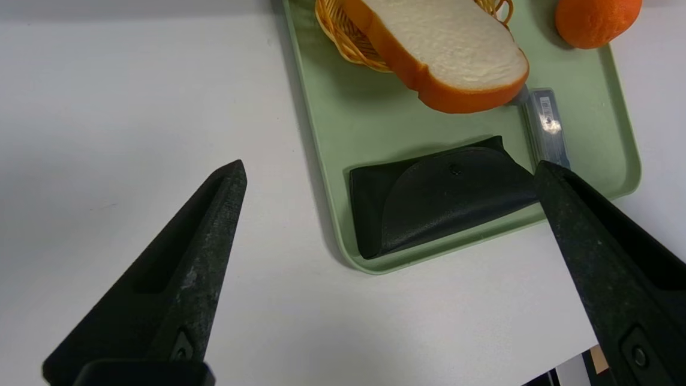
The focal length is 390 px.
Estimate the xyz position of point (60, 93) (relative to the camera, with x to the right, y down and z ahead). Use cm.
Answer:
(-18.9, -6.6, 26.0)

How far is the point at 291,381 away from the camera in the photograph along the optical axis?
0.954 ft

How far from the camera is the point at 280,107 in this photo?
308mm

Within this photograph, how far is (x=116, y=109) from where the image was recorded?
270mm

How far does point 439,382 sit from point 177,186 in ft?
0.870

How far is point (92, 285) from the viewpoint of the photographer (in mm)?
256

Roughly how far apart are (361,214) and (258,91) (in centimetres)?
12.6

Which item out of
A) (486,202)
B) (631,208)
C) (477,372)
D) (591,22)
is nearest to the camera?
(486,202)

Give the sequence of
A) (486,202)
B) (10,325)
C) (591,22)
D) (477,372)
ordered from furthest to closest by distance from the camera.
(591,22) → (477,372) → (486,202) → (10,325)

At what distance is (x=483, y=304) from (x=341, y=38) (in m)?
0.261

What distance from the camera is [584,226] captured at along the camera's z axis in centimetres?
9.2

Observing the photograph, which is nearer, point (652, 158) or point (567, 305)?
point (567, 305)

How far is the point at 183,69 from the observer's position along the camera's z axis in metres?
0.287

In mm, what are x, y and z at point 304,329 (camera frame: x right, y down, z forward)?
(-29, 103, 298)

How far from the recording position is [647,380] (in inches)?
2.87

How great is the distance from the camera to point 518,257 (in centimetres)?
37.0

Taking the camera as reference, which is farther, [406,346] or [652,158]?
[652,158]

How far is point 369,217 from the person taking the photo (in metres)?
0.296

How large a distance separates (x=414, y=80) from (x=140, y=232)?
21.3 cm

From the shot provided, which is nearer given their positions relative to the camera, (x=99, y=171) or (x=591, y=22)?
(x=99, y=171)

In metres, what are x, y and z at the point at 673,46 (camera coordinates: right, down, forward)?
(0.439, -0.194, 0.490)

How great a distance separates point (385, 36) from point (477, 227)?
19.0cm

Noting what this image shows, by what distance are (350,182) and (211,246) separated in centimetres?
22.5
